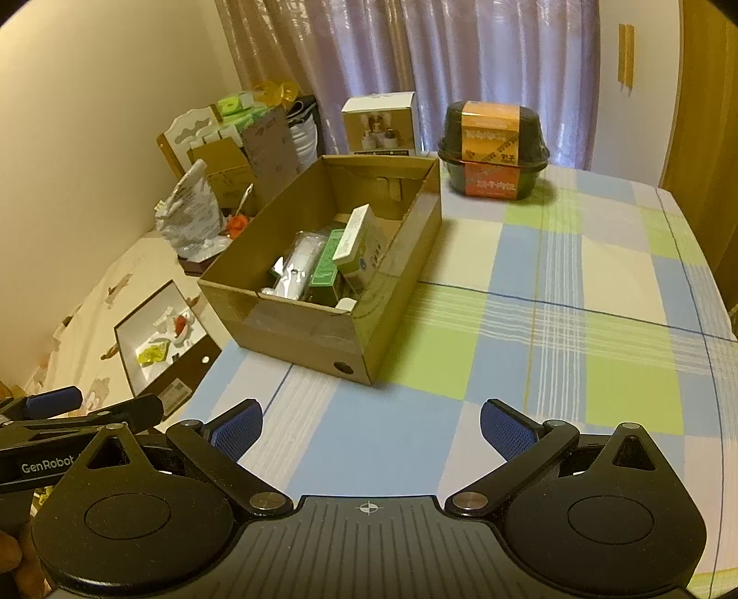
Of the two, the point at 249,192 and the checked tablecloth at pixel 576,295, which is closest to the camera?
the checked tablecloth at pixel 576,295

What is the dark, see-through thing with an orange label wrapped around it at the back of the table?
A lidded plastic container

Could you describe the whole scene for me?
A table covered with a blue, green and white checked cloth holds an open brown box with a few packages in it, plus a smaller box and a dark lidded container at the far end. To the left is a cluttered area with bags, cardboard and a small open box of odds and ends. Pale curtains hang at the back, and a black gripper marked GenRobot fills the front of the view.

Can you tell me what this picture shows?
A robot's black gripper is in front of a table with a pastel checked cloth, where an open cardboard box holds several packages near a curtained window.

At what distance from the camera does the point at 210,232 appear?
44.7 inches

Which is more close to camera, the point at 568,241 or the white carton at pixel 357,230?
the white carton at pixel 357,230

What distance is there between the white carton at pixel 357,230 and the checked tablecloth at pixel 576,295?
12.8 inches

